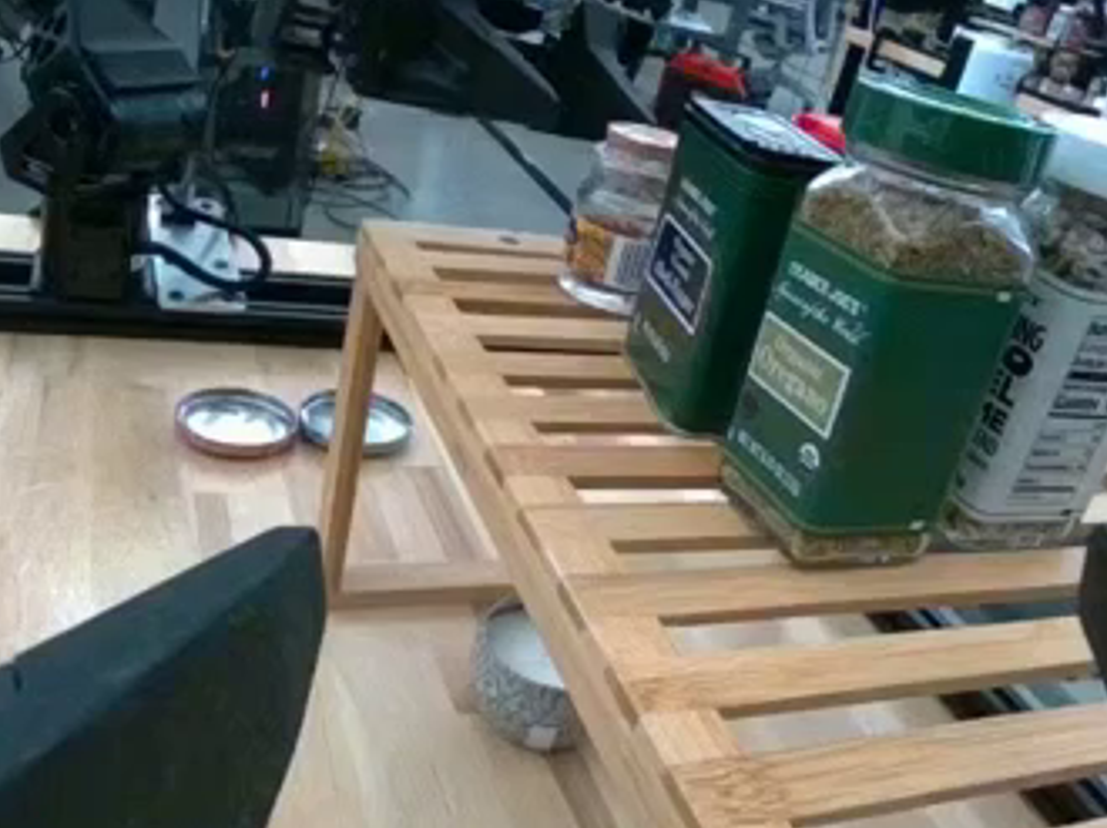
(1) Longest visible extent of the jar at pixel (907, 266)? Answer in cm.
Solution: About 10.8 cm
(2) Range to the jar at pixel (907, 266)? Answer in cm.
Solution: About 22.7 cm
(3) Compute the depth of the small round tin at pixel (236, 424) in camera coordinates. Answer in cm.
Solution: About 56.9 cm
(4) What gripper opening do I need for the jar at pixel (907, 266)? Answer in cm.
Solution: About 5.2 cm
